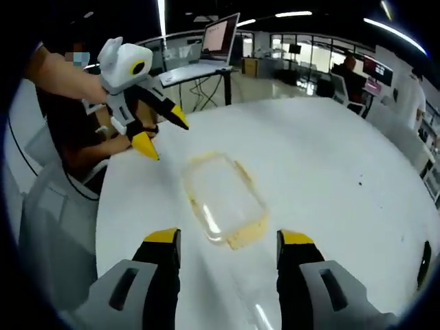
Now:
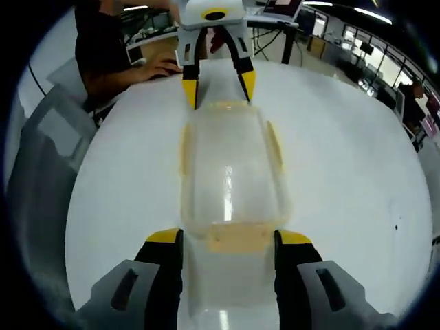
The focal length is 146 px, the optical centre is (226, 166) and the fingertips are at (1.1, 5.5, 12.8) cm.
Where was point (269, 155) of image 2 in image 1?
[243, 179]
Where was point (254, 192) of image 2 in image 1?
[243, 205]
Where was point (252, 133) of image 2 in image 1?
[227, 172]
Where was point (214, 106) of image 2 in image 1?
[193, 161]
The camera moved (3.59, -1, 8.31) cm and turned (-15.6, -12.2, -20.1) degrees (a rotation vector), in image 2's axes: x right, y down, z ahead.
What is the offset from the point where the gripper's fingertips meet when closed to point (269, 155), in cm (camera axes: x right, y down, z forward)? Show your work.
Match in image 1: (243, 179)
Lens distortion: small
Without the rotation = (243, 179) rotated by (15.6, 12.2, 20.1) degrees = (277, 150)
Parallax in x = 277 − 269 = 8 px, too small to triangulate
Depth by eye ≈ 17.4 cm
Right of the camera ≈ 5.4 cm
Down from the camera ≈ -1.5 cm
Offset = (right, down, depth) − fingertips = (5.4, -1.5, 17.4) − (1.1, 5.5, 12.8) = (4.3, -7.0, 4.6) cm
Between the fingers? no
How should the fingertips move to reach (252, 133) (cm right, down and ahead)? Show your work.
Match in image 1: (227, 172)
Lens distortion: too large to triangulate
Depth by eye ≈ 19.3 cm
Right of the camera ≈ 3.6 cm
Down from the camera ≈ -4.6 cm
Offset = (right, down, depth) − fingertips = (3.6, -4.6, 19.3) − (1.1, 5.5, 12.8) = (2.5, -10.1, 6.5) cm
Between the fingers? no
